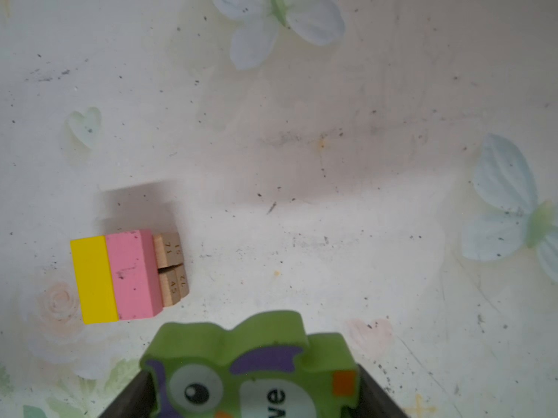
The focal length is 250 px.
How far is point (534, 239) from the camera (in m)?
0.176
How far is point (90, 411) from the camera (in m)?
0.246
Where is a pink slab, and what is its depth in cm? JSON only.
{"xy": [130, 246], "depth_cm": 17.7}
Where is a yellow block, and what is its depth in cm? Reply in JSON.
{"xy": [92, 270], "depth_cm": 18.3}
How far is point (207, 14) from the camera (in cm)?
20.0
